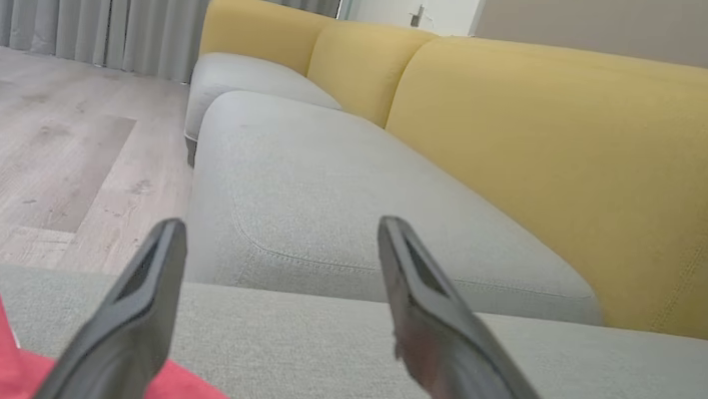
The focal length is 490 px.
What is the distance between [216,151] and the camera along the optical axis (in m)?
0.939

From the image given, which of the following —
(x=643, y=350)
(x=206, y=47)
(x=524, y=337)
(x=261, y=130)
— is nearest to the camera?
(x=524, y=337)

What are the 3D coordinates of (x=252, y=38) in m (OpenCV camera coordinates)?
(-0.552, -0.881, 2.619)

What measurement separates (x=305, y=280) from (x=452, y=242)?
0.233 meters

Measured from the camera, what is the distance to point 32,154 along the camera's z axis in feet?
4.666

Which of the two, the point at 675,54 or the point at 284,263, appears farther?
the point at 675,54

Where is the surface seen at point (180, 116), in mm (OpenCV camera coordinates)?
(-878, -421, 2390)

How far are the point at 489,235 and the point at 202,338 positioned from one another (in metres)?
0.553

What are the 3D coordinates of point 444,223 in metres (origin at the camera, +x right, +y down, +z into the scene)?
(0.130, 0.035, 0.749)

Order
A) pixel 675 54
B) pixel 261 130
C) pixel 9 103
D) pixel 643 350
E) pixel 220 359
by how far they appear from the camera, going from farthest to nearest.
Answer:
pixel 9 103, pixel 675 54, pixel 261 130, pixel 643 350, pixel 220 359

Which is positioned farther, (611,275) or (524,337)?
(611,275)

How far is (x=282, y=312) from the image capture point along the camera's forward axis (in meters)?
0.372

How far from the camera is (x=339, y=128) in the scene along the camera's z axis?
1.220m

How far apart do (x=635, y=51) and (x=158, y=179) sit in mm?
1360

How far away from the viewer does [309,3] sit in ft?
11.290

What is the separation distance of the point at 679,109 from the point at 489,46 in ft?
2.035

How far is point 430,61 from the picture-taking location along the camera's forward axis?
1520 mm

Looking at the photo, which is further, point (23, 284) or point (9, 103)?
point (9, 103)

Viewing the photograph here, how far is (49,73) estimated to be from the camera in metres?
2.509

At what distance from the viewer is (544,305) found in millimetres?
701

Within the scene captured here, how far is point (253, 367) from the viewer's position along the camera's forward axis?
0.300 m

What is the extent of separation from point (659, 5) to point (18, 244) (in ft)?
5.031

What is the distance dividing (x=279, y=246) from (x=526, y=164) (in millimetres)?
625
